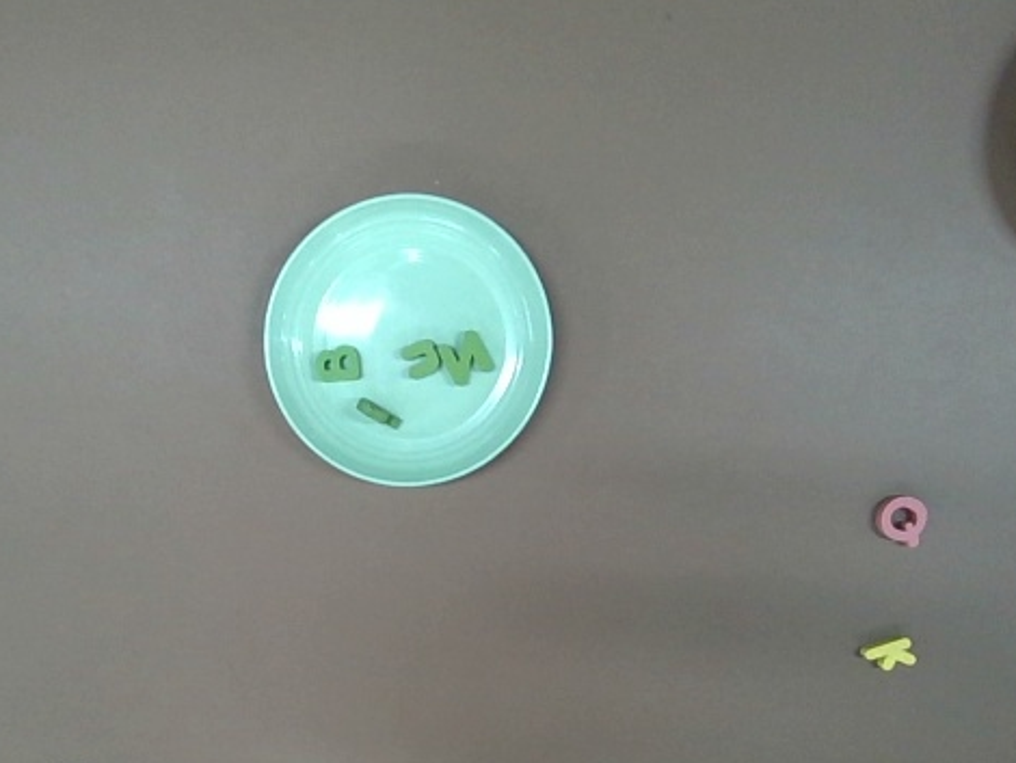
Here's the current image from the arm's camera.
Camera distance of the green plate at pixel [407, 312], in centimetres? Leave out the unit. 59.8
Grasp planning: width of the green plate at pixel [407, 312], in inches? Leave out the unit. 7.9
